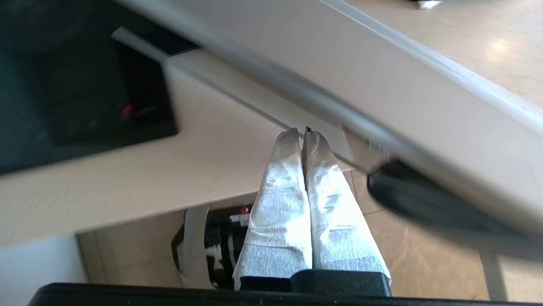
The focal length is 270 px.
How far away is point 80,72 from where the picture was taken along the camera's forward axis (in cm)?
36.7

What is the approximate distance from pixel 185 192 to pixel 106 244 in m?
1.11

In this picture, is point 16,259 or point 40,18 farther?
point 16,259

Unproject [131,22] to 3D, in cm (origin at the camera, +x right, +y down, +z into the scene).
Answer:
(-18.8, -17.3, 35.7)

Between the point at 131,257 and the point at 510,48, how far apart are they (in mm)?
1424

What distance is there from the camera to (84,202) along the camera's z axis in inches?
14.84

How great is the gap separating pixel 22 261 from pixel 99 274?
380 mm

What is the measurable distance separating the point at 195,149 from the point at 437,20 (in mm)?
371

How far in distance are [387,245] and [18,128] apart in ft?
4.00

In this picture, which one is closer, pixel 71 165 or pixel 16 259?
pixel 71 165

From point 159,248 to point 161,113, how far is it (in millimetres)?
1032

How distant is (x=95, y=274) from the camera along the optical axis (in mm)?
1238

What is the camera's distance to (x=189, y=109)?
367 millimetres

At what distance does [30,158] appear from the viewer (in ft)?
1.23

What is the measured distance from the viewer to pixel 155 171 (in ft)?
1.22

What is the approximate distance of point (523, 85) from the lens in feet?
1.21

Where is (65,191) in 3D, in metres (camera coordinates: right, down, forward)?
(-0.291, 0.053, 0.377)

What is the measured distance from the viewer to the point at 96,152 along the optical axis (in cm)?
37.0

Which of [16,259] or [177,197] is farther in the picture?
[16,259]

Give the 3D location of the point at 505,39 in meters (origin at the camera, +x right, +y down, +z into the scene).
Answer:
(0.315, -0.154, 0.366)

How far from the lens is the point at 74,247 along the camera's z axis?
112.3cm
